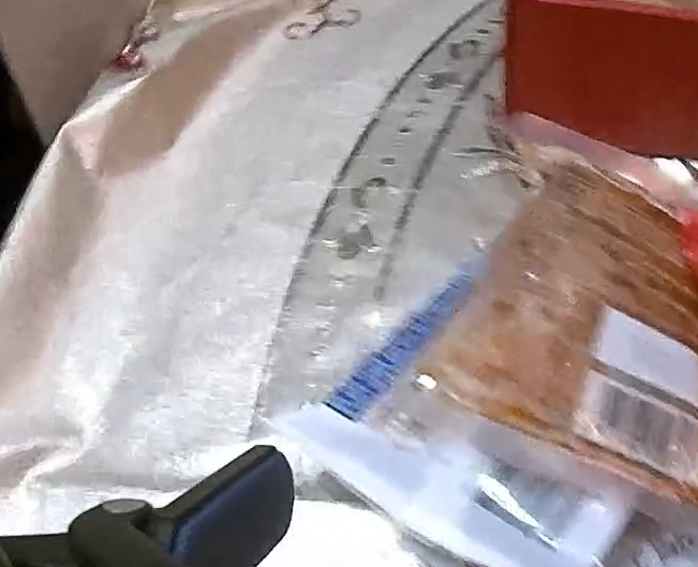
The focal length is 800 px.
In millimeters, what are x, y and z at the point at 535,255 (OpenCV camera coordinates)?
(49, -7, 207)

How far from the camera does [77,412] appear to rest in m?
0.256

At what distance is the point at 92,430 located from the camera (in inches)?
9.92

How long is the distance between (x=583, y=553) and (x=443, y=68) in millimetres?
233

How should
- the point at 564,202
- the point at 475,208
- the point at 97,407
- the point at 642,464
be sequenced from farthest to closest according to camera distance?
the point at 475,208, the point at 97,407, the point at 564,202, the point at 642,464

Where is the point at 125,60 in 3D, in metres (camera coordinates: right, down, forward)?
(-0.104, -0.097, 0.341)

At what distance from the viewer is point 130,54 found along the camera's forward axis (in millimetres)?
344

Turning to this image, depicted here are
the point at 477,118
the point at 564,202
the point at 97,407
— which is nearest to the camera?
the point at 564,202

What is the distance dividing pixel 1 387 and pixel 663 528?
213 millimetres

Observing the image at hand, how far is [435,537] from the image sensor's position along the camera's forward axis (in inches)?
7.33

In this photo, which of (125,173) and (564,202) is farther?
(125,173)

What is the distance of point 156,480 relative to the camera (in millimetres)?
238

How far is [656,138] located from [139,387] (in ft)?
0.684

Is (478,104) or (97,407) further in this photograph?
(478,104)

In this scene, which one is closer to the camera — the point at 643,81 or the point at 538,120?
the point at 643,81

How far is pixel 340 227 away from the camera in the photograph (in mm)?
290

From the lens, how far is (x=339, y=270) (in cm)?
27.7

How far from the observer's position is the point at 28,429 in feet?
0.819

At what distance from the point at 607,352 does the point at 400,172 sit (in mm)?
138

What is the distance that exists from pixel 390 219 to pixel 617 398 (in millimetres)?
128

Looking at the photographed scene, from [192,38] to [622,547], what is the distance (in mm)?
278

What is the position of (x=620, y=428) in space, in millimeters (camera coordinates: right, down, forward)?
(63, 35, 178)

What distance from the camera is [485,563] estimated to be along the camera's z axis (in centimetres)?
18.2
